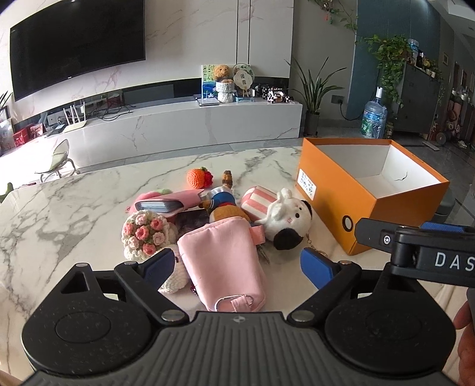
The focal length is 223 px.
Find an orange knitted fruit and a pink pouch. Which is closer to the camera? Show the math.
Orange knitted fruit: at (196, 178), depth ≈ 45.4 cm
Pink pouch: at (222, 262), depth ≈ 25.3 cm
Depths: 25.3 < 45.4
Closer: pink pouch
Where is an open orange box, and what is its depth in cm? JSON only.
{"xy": [332, 195], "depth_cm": 35.7}
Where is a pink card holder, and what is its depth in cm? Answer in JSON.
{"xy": [166, 205], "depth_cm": 30.0}
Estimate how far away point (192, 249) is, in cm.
24.6
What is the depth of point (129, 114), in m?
1.425
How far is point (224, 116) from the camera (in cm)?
155.0
